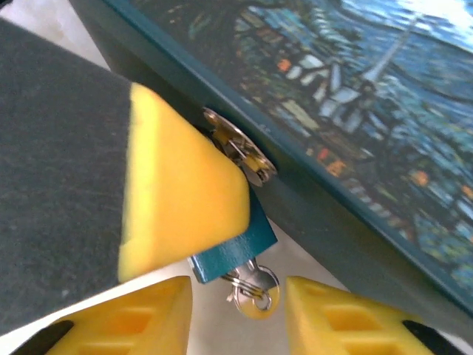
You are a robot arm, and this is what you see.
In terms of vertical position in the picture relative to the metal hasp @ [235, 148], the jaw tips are further down.
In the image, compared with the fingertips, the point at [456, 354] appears lower.
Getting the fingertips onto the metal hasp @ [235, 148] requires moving 1 millimeter to the left, 48 millimeters up and 0 millimeters forward.
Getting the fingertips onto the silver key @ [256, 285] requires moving 5 millimeters to the right, 6 millimeters up and 4 millimeters back.
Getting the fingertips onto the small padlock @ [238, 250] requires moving 0 millimeters to the left, 22 millimeters up and 7 millimeters back.
